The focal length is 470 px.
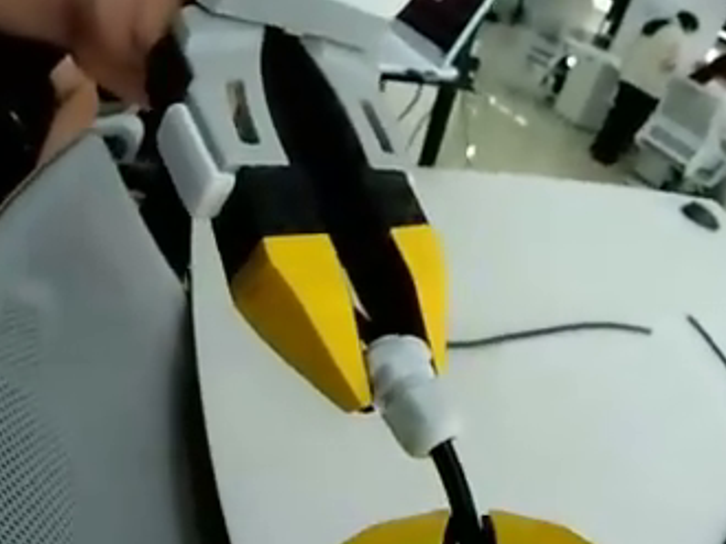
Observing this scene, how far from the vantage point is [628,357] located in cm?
42.5

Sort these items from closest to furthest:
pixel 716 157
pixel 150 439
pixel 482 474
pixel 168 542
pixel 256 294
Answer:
pixel 256 294
pixel 168 542
pixel 150 439
pixel 482 474
pixel 716 157

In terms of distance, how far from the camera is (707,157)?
7.421 ft

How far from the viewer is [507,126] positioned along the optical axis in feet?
10.944

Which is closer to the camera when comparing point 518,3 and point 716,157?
point 716,157

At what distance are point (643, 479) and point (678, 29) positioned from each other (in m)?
3.493

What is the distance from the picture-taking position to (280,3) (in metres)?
0.135

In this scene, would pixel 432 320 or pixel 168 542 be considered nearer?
pixel 432 320

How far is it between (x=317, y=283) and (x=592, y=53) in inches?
169.90

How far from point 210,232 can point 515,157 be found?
9.208 feet

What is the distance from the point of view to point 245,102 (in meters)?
0.128

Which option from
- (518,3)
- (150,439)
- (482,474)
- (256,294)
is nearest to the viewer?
(256,294)

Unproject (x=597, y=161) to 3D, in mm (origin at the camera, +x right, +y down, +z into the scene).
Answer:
(1786, -881, 3213)

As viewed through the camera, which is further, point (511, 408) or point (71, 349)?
point (511, 408)

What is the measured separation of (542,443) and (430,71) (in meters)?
0.471

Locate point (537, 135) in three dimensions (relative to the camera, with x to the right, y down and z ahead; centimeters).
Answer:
(133.1, -108.4, 333.9)

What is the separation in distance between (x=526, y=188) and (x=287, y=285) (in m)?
0.662

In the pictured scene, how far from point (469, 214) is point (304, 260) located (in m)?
0.504

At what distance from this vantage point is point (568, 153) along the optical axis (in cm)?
320.2

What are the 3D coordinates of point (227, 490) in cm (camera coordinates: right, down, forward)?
(-9.2, 13.5, 26.6)

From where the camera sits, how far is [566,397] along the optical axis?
372 millimetres

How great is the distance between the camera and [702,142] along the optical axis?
220.9cm

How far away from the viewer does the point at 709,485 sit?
30.2cm
